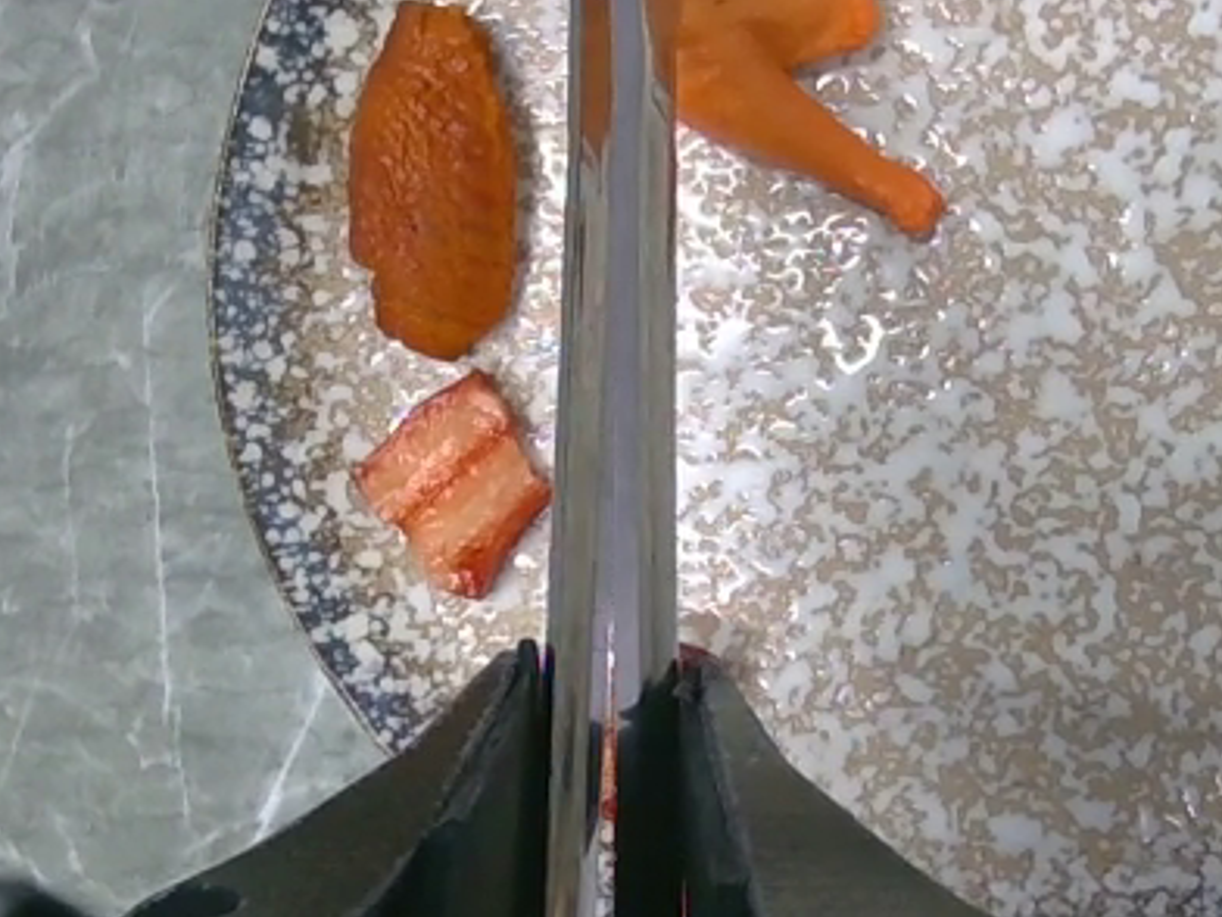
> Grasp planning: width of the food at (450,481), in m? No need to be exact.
0.03 meters.
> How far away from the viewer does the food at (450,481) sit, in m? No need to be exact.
0.24 meters.
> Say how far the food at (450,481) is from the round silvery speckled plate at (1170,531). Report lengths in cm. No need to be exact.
14 centimeters.
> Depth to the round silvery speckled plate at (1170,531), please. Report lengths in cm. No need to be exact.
23 centimeters.
